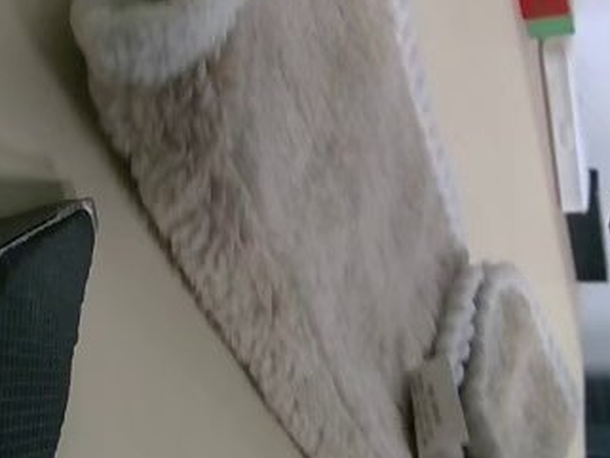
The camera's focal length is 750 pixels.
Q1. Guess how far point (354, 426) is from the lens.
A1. It's about 6.6 inches away.

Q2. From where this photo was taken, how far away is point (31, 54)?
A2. 3.5 inches from the camera.

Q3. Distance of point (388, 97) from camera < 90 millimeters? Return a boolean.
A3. False

